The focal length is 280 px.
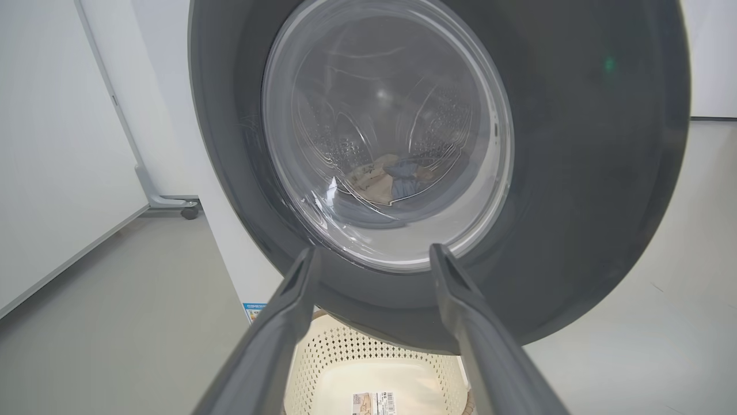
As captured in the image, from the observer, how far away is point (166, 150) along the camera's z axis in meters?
1.10

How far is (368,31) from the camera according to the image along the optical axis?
0.35 m

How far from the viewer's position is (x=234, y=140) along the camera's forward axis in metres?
0.38

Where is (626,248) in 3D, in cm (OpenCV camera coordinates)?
(18.6, 2.0, 19.4)

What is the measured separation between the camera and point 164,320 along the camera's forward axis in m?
0.71

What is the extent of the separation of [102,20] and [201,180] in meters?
0.96

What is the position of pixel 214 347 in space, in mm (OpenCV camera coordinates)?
(-354, 293, 638)

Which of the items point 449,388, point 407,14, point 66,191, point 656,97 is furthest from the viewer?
point 66,191

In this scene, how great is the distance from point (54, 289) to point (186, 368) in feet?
2.01

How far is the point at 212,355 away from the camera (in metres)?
0.62

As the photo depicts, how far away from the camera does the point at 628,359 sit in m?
0.57

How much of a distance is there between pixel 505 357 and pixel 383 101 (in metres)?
0.41

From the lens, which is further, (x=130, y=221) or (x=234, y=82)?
(x=130, y=221)

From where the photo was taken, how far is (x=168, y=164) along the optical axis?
1.13m

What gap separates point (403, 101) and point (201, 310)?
722 mm

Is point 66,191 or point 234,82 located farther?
point 66,191

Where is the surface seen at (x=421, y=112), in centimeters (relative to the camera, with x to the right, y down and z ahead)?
(8.0, -16.0, 41.3)

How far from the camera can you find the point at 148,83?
3.171ft

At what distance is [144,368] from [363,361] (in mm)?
479

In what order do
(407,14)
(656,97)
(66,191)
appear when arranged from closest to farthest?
(656,97) < (407,14) < (66,191)

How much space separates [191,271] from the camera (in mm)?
872

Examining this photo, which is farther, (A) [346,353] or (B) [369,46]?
(A) [346,353]

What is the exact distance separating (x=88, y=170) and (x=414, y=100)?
110.6 centimetres
